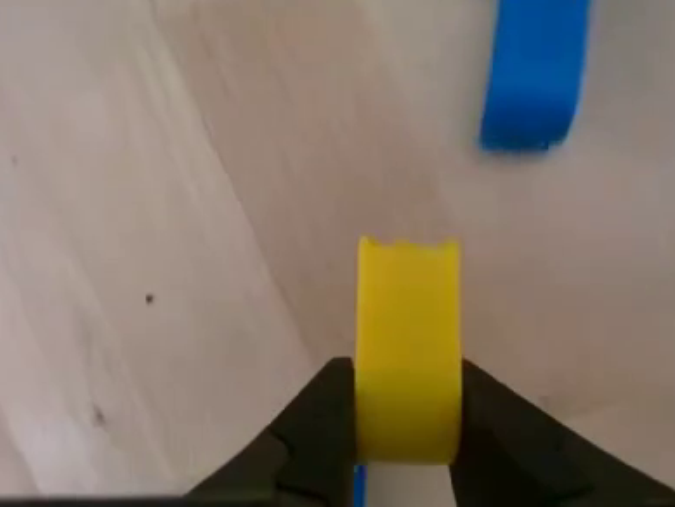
If the blue block at (537, 66) were knocked straight sideways toward the closer of the photo's left and right edges, which edge would it head for, left or right?
Answer: right
If you're looking at the yellow block at (410, 342) in the image and want to look at the blue block at (537, 66) next, which way do you shift your gaze, right or left?
Answer: right
